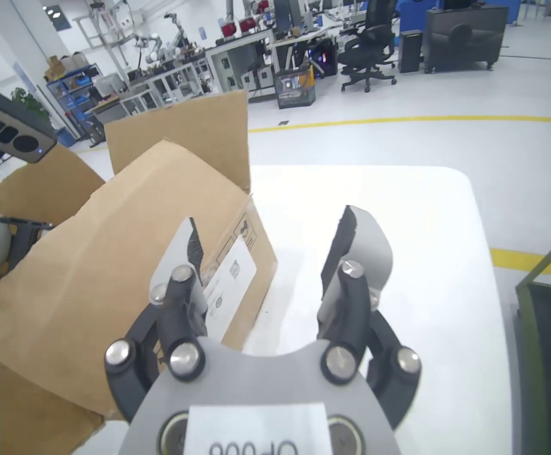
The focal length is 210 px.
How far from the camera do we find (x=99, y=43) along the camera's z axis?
4.263 meters

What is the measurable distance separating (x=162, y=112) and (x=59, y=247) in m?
0.246

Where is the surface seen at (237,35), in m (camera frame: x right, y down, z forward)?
(-0.488, -2.995, 3.192)

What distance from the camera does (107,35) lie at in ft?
13.743

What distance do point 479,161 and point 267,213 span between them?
1.597m

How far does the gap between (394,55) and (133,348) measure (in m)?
4.023

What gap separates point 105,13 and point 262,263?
692.2 cm

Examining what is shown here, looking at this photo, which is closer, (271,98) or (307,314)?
(307,314)

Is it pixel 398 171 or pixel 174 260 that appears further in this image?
pixel 398 171

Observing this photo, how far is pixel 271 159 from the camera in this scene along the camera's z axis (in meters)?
1.882

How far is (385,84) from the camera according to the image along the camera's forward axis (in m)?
2.414

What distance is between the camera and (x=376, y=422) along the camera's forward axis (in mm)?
49

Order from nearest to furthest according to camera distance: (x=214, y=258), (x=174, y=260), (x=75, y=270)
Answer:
(x=174, y=260), (x=75, y=270), (x=214, y=258)

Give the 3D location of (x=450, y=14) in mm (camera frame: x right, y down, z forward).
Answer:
(1860, -2088, 1787)

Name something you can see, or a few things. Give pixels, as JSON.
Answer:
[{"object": "box", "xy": [128, 242]}]

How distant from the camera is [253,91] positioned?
3101 mm

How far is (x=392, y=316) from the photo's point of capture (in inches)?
10.39

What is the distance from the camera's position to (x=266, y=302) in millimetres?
326
